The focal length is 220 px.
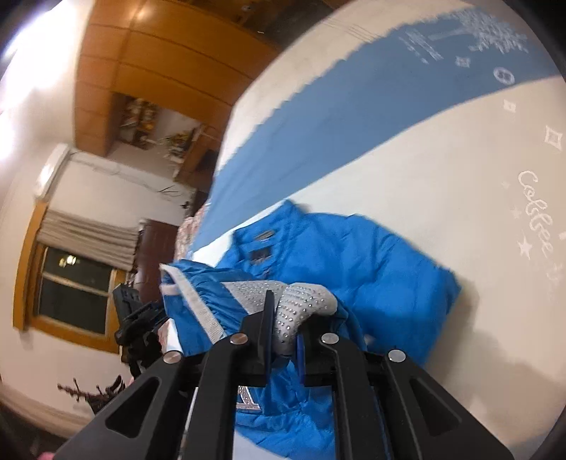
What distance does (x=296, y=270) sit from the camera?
0.870 ft

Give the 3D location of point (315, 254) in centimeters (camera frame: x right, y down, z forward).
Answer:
(3.7, 1.8, 24.7)

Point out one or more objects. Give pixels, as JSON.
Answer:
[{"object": "window", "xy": [74, 286]}]

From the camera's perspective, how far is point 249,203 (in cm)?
44.7

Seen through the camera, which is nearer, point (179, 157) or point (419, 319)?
point (419, 319)

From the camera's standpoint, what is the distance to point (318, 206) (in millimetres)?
284

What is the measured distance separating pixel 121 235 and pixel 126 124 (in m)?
1.49

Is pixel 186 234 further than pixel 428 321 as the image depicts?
Yes

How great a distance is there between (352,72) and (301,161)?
208 millimetres

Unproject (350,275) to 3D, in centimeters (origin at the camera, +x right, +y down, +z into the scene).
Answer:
(6.4, 3.4, 19.5)

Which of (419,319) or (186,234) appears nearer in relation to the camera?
(419,319)

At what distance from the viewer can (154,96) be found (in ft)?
4.76

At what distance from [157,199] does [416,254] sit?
2.97 meters

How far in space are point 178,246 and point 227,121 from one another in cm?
146.7

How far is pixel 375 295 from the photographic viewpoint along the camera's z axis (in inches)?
6.37

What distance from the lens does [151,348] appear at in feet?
1.10

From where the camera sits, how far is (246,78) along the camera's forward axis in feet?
4.81

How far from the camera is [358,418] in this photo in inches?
1.51
